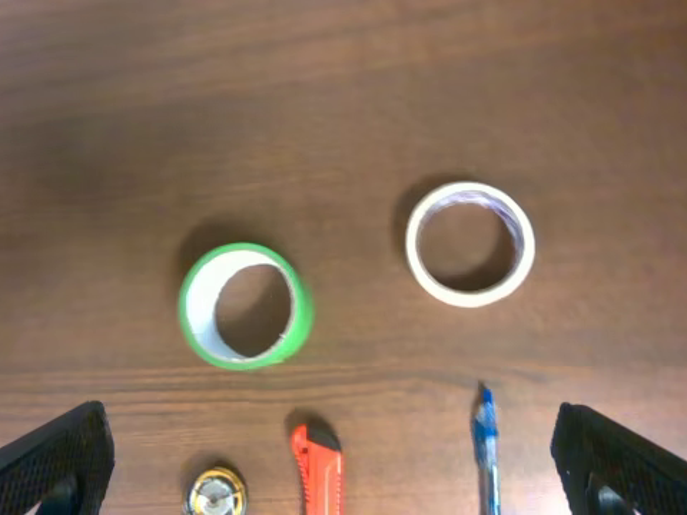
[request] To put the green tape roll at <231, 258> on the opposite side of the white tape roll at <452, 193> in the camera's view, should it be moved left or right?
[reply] right
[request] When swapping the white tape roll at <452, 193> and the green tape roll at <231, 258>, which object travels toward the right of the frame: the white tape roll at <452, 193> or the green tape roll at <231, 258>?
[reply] the green tape roll
